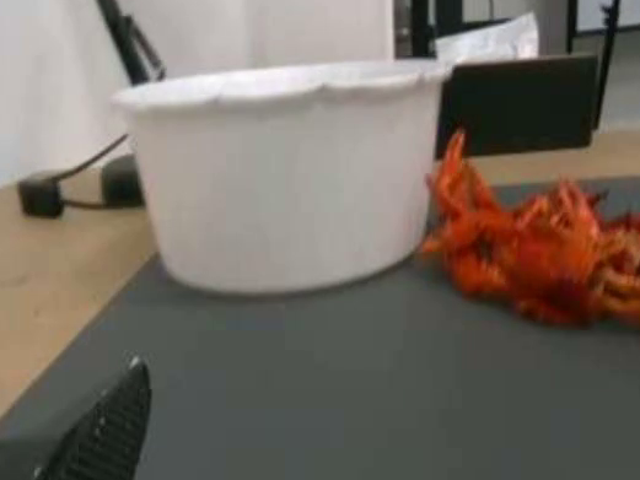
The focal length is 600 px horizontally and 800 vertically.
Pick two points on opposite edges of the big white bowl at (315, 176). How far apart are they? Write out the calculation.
Real size ≈ 17.4 cm
Opposite edges: (145, 190), (430, 167)
Size in pixels = √((430 - 145)² + (190 - 167)²) = 286 px
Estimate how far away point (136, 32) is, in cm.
64.3
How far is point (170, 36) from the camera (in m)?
0.755
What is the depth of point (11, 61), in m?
0.772
